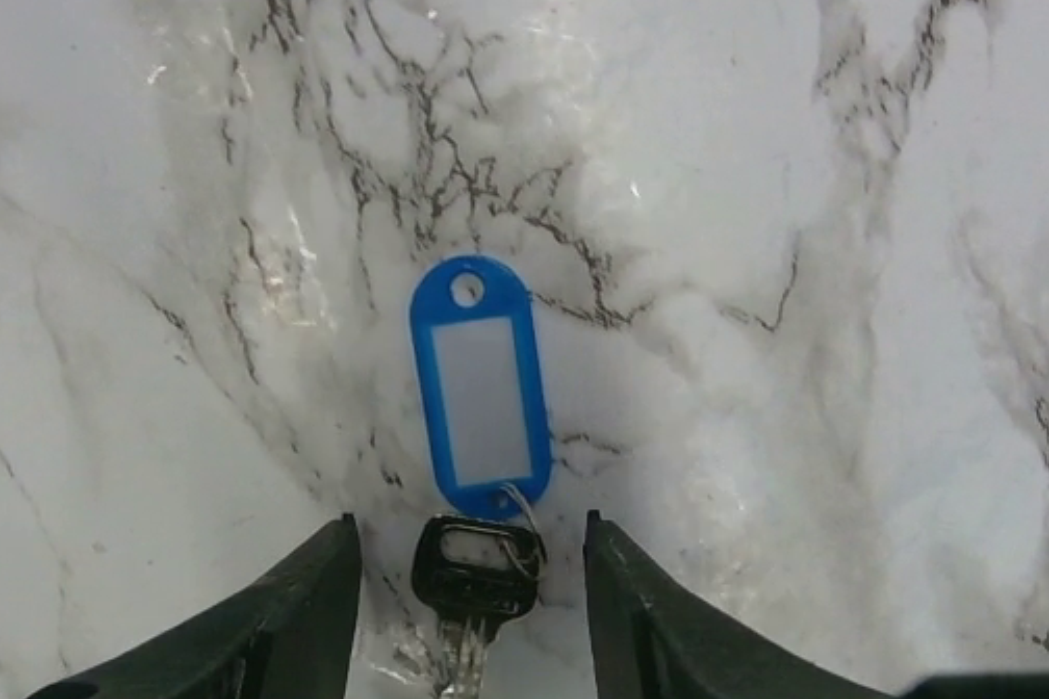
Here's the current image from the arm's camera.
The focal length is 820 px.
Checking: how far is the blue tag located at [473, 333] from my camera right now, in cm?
Depth: 15.0 cm.
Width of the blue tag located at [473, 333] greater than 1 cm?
yes
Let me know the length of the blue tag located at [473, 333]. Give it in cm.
4.9 cm end to end.
